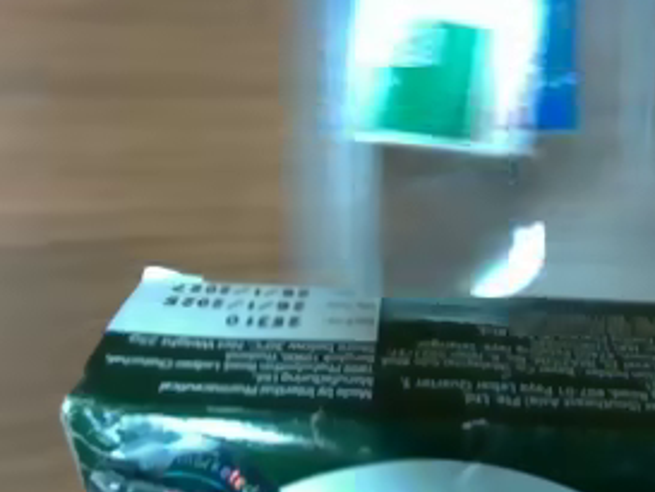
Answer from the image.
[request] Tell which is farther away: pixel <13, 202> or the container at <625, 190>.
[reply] It's the container at <625, 190>.
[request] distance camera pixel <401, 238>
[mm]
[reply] Looks like 333 millimeters.
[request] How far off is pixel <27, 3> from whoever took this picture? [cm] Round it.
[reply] It's about 29 centimeters away.
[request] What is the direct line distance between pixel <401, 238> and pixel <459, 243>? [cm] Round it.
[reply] They're about 3 centimeters apart.
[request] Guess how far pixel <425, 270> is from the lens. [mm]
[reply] Its depth is about 337 millimeters.
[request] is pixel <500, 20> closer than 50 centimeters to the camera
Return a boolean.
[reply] true
